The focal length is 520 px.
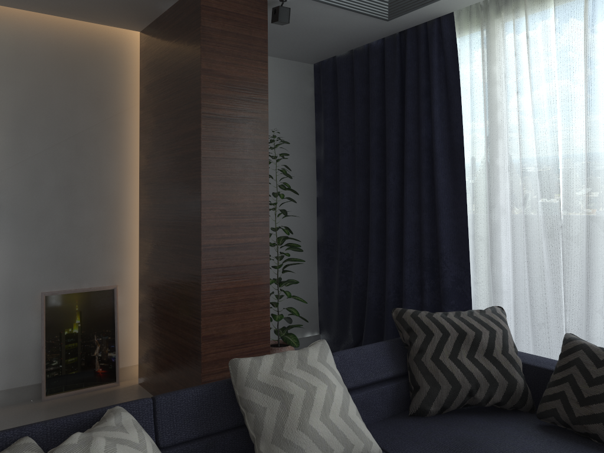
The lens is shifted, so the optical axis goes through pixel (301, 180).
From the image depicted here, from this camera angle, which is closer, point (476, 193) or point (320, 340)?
point (320, 340)

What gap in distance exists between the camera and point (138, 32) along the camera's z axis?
396 cm

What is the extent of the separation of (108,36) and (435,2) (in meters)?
2.33

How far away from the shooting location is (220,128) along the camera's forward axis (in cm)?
304

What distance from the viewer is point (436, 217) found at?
371 centimetres

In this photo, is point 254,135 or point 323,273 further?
point 323,273

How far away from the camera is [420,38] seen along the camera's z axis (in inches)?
148

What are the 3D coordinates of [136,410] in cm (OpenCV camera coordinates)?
(-55, 77, 174)

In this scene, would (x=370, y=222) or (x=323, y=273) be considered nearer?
(x=370, y=222)

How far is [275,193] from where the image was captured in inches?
157

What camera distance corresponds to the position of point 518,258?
321cm

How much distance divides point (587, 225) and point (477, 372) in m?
1.10

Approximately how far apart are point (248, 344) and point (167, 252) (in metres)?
0.79

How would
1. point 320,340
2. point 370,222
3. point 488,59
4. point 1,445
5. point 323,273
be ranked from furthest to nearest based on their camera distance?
1. point 323,273
2. point 370,222
3. point 488,59
4. point 320,340
5. point 1,445

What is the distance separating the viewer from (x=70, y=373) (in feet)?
11.5

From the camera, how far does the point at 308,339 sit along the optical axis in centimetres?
460

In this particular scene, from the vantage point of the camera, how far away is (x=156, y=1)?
10.8 ft

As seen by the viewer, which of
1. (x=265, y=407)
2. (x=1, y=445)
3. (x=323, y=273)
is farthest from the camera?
(x=323, y=273)

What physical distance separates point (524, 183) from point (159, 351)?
2538 millimetres

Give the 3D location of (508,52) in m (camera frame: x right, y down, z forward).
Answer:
(1.30, -0.80, 3.29)

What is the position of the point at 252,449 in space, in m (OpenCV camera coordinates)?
(-0.18, 1.00, 1.93)

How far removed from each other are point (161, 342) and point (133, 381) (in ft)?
2.12

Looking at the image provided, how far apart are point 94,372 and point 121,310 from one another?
443 mm
